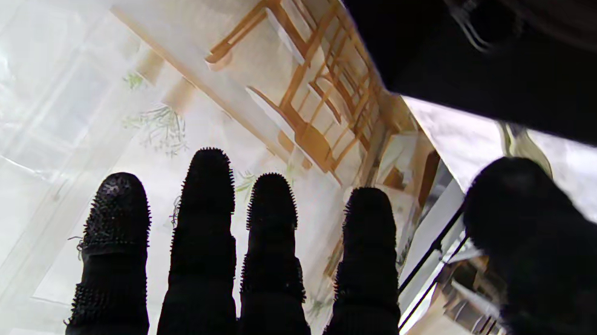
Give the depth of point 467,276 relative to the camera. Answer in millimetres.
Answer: 2562 millimetres
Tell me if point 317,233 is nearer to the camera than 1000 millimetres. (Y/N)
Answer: Y
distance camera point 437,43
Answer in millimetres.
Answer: 241 millimetres
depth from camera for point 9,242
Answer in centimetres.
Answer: 34.7 centimetres
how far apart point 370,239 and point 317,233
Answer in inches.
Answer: 29.3 inches
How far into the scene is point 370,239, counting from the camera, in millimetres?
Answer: 116 millimetres
